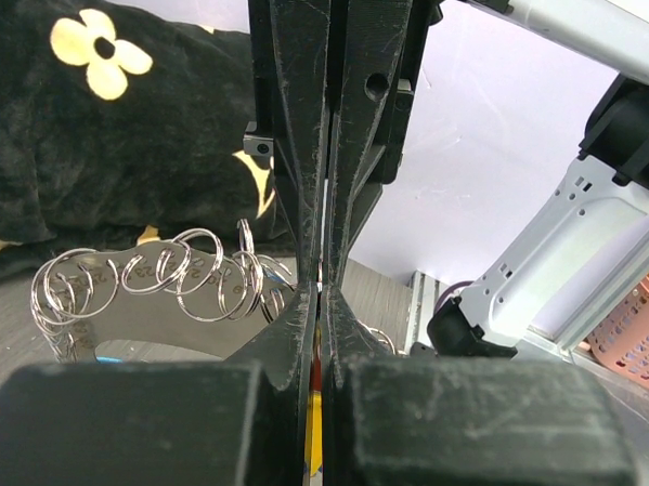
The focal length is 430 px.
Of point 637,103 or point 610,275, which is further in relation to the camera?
point 610,275

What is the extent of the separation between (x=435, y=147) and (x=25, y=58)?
1.836 feet

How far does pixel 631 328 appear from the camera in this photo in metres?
0.729

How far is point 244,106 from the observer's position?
587mm

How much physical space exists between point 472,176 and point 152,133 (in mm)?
502

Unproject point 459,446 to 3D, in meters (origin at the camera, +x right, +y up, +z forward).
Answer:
(0.010, -0.015, 0.030)

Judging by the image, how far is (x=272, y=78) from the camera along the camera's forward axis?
0.571 feet

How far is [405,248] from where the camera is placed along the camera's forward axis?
80.1 centimetres

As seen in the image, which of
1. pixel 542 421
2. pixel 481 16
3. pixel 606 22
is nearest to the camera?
pixel 542 421

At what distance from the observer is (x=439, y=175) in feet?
2.381

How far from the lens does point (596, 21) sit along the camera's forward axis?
26.4 cm

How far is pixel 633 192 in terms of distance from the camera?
13.68 inches

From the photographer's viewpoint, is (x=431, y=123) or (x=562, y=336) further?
(x=562, y=336)

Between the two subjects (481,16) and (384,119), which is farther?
(481,16)

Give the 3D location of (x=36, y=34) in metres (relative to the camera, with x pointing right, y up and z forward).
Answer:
(-0.279, 0.203, 0.406)

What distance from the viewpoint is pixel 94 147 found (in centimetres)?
44.8

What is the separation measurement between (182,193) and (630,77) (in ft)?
1.566

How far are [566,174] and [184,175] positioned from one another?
0.426 m

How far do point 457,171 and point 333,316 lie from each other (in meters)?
0.659

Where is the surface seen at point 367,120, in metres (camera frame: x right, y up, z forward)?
(0.016, 0.044, 0.154)

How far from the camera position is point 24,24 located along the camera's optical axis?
401mm

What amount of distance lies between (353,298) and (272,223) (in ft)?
0.569

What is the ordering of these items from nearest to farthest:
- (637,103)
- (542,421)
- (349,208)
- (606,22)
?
(542,421)
(349,208)
(606,22)
(637,103)
